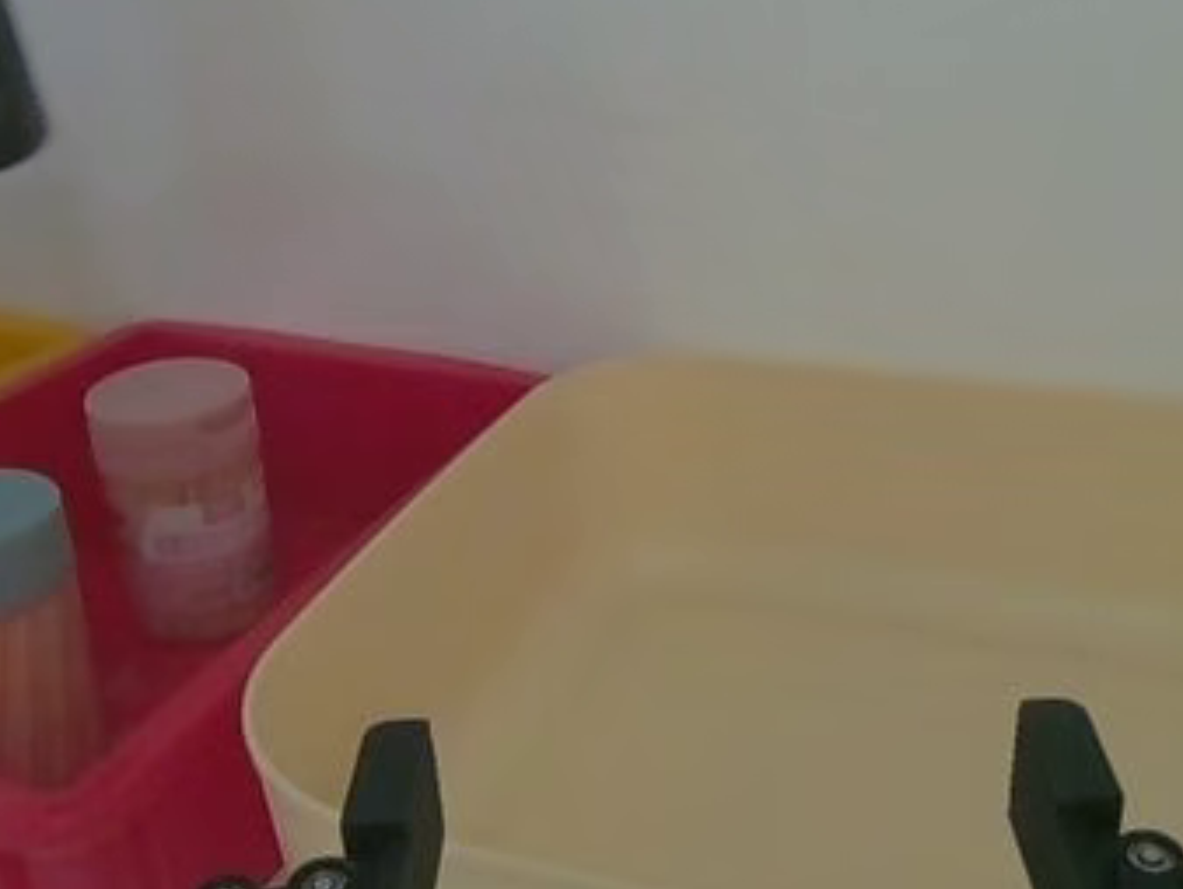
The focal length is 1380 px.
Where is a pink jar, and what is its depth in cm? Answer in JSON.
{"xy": [169, 421], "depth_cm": 40.5}
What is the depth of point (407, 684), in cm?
36.3
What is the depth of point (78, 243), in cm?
52.2
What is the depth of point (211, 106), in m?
0.483
